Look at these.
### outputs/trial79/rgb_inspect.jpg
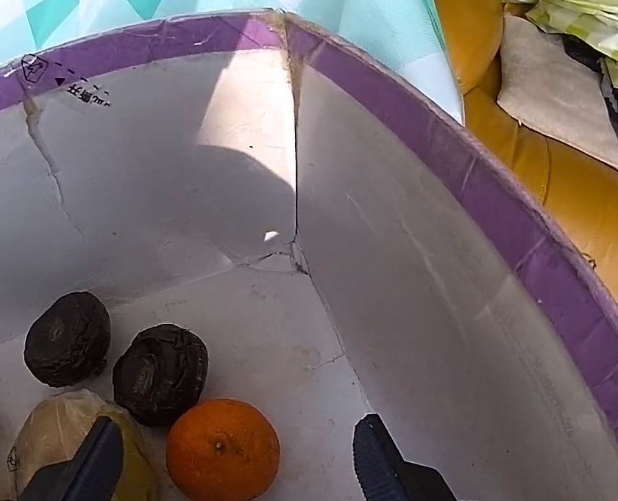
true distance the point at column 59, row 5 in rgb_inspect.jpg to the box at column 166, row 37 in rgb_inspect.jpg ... 248 mm.
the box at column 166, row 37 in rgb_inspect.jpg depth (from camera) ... 118 mm.
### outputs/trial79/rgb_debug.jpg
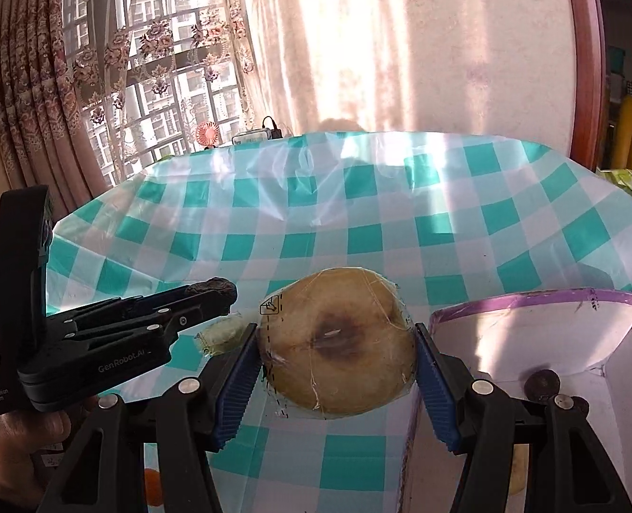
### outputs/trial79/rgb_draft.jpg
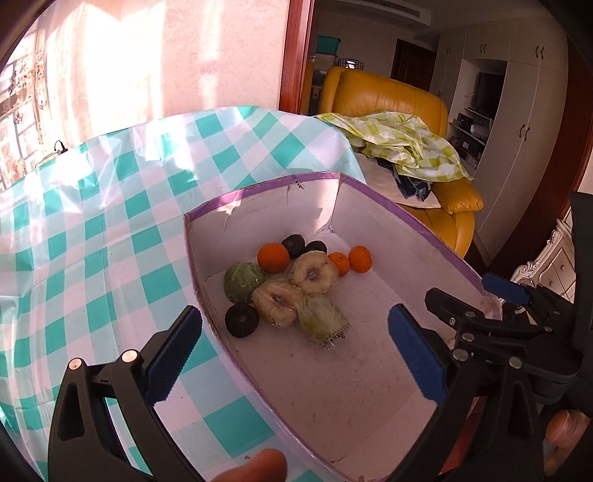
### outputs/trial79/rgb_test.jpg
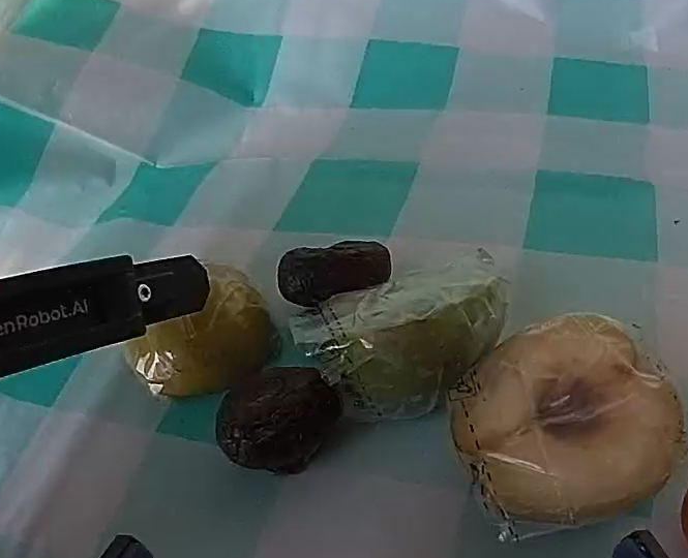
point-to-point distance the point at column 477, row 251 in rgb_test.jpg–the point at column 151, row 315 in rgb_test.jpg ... 134 mm.
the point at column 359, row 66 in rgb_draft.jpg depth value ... 2771 mm.
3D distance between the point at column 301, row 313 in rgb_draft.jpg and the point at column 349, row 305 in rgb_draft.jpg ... 93 mm.
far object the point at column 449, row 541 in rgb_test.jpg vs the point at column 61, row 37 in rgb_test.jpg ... The point at column 61, row 37 in rgb_test.jpg.
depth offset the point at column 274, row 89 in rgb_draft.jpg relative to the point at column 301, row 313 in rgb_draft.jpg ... 377 mm.
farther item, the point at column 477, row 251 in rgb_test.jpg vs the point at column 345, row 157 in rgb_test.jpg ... The point at column 345, row 157 in rgb_test.jpg.
